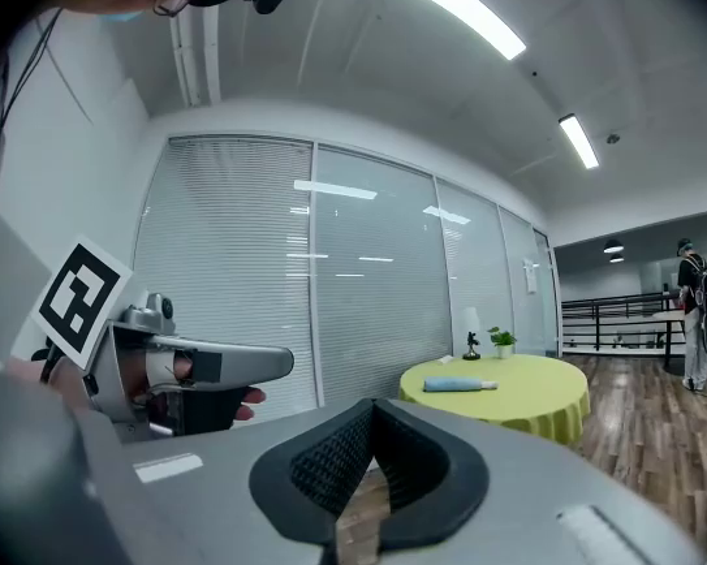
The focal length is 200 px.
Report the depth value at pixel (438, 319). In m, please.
roughly 1.46 m

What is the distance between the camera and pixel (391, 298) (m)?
roughly 1.35 m

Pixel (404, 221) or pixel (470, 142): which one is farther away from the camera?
pixel (470, 142)

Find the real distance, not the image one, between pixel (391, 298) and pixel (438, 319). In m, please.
roughly 0.46 m

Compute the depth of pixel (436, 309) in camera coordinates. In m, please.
roughly 1.47 m

